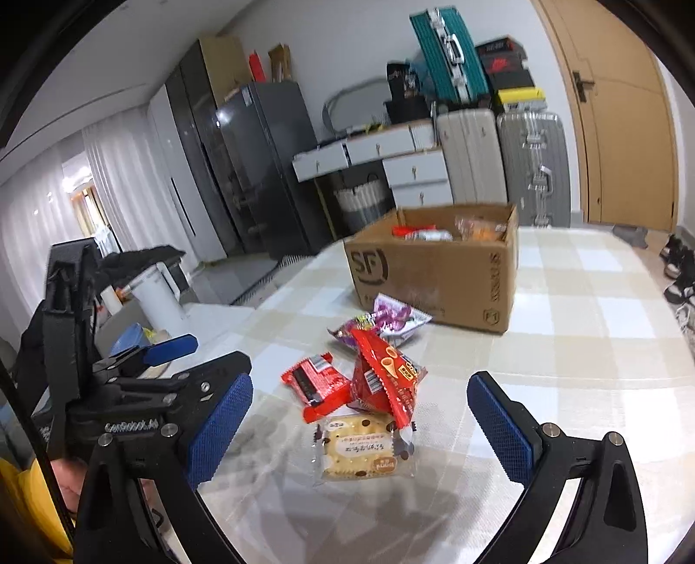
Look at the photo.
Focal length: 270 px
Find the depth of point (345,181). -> 73.7in
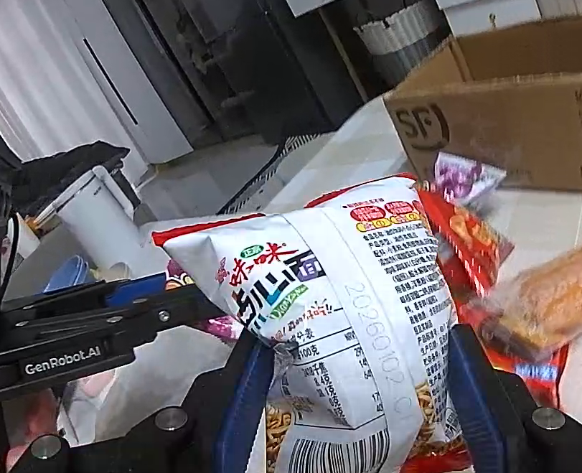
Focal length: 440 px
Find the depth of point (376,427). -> 4.1in
